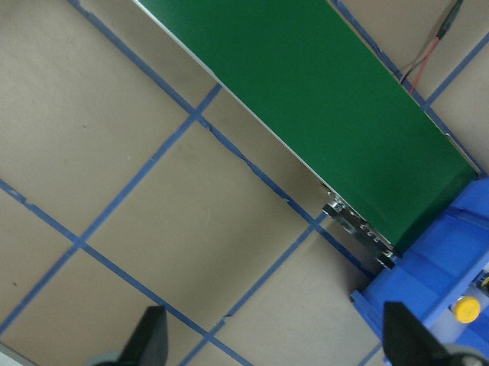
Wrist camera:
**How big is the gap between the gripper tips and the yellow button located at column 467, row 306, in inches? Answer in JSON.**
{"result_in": 16.9}

